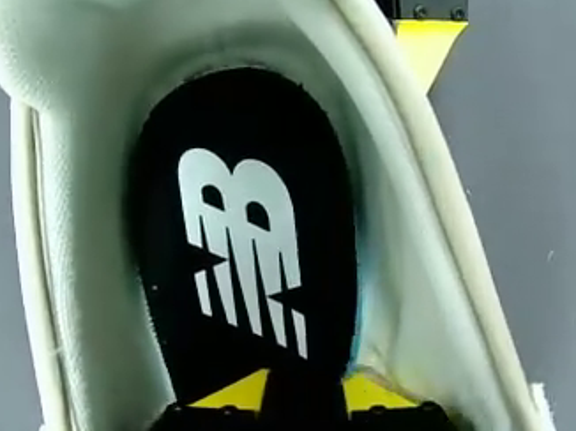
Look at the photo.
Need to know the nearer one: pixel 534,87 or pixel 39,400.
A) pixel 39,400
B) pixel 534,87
B) pixel 534,87
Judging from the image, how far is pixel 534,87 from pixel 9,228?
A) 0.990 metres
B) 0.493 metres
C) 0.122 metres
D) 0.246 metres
D) 0.246 metres
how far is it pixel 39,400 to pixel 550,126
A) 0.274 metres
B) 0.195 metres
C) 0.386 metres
A) 0.274 metres
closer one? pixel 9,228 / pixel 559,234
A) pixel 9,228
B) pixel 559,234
B) pixel 559,234
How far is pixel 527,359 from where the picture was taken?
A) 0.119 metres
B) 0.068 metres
A) 0.119 metres
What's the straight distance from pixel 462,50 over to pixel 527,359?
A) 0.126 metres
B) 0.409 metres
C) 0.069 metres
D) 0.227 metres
A) 0.126 metres
